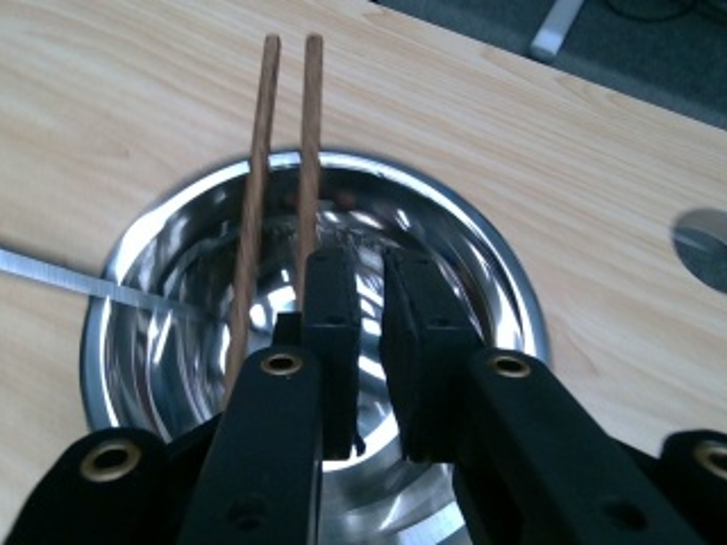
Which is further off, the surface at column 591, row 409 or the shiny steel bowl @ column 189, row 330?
surface at column 591, row 409
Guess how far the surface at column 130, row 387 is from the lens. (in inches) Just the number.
5.4
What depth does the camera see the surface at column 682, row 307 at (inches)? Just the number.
9.0
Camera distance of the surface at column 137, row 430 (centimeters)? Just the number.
6.1
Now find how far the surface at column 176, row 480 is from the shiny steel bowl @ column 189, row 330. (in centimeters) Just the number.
10.8
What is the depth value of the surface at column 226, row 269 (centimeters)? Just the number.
17.8
